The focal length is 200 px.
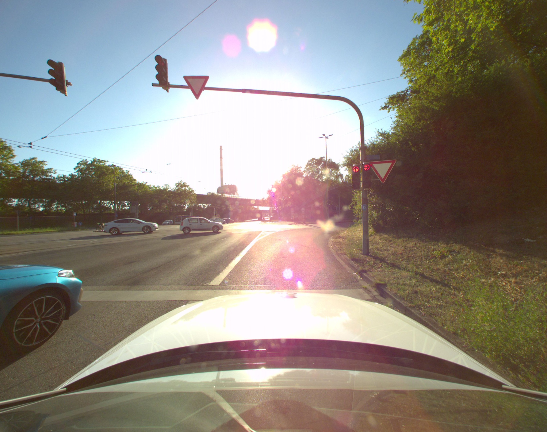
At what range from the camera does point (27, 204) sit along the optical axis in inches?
1914

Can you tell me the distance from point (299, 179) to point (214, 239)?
2558 inches

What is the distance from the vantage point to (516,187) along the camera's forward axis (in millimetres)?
6219

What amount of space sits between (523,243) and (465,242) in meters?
1.16

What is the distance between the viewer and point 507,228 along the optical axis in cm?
514

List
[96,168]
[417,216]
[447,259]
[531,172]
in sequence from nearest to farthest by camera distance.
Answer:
[447,259]
[531,172]
[417,216]
[96,168]

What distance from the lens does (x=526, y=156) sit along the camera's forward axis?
6292 millimetres

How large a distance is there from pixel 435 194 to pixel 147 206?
2752 inches

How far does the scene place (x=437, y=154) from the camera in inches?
300

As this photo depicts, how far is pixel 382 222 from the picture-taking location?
11.4 metres

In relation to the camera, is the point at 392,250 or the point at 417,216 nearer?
the point at 392,250

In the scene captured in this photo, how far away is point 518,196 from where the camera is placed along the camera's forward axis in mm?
5968

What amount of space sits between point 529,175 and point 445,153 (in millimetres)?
2110

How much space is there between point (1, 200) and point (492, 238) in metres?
82.5

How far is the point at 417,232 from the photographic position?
787 cm

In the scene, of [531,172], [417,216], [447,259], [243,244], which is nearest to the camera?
[447,259]

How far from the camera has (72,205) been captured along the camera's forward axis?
2069 inches

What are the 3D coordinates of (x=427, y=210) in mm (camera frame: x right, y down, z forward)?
(5122, -152, 6973)

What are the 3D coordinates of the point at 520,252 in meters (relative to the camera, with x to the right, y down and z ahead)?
(5.03, 0.78, 4.22)

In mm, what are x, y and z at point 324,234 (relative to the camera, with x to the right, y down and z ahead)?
(3554, 1499, 15409)

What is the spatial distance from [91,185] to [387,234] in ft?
227

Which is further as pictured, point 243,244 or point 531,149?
point 243,244
